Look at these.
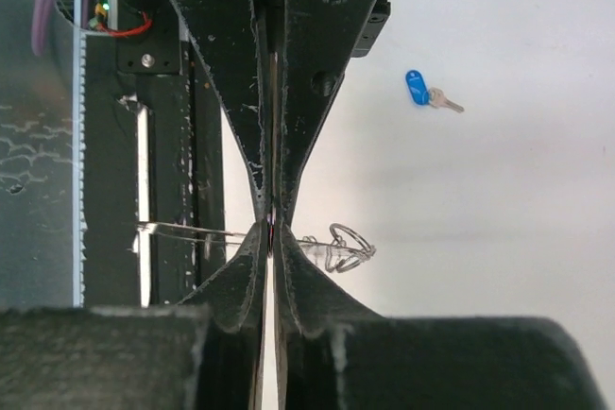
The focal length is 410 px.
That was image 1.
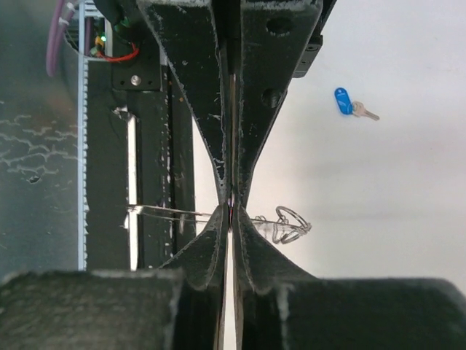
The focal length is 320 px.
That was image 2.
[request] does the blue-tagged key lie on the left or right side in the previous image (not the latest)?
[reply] right
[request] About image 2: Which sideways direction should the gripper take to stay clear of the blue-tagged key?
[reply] left
